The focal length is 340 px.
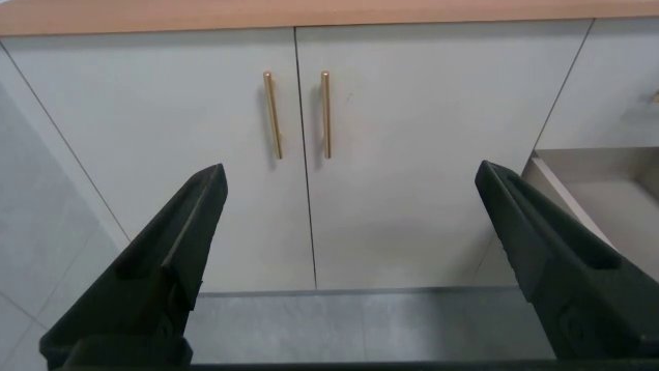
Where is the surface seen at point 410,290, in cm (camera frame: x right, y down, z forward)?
(24.6, 31.8, 101.8)

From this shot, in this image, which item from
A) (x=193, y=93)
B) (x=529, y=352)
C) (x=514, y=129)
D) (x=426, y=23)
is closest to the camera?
(x=426, y=23)

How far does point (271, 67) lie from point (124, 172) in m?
0.339

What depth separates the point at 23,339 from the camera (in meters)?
0.511

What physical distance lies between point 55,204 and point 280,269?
1.539ft

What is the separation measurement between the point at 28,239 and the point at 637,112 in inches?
39.95

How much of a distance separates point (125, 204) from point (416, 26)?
0.605 meters

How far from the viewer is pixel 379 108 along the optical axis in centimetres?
54.1

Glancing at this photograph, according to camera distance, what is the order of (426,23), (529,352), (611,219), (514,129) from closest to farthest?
(426,23)
(514,129)
(611,219)
(529,352)

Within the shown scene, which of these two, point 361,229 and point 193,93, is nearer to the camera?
point 193,93

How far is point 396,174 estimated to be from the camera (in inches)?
25.19

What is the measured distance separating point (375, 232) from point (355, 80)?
1.195ft

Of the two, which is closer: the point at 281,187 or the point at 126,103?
the point at 126,103

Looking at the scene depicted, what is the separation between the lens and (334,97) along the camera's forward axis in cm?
52.5

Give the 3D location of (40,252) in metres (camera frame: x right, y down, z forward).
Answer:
(-0.472, 0.109, 0.544)

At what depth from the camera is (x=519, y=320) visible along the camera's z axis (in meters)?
0.946

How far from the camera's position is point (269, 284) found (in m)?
0.874

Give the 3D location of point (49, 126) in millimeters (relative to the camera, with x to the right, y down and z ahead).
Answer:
(-447, -94, 533)

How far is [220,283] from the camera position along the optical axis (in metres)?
0.854

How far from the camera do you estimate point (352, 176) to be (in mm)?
638

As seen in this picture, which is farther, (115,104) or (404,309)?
(404,309)

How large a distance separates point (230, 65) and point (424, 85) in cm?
28.8

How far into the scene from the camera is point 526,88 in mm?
526
